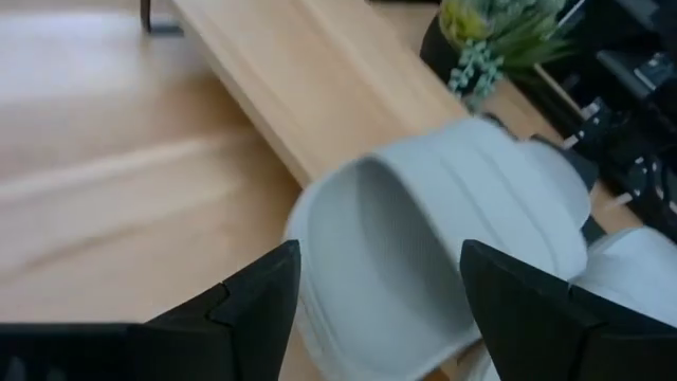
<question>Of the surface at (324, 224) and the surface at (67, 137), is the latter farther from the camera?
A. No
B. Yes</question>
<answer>B</answer>
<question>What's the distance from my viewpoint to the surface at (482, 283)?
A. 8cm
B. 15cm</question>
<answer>A</answer>
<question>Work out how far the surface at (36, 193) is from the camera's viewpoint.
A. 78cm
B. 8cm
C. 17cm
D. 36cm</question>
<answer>C</answer>
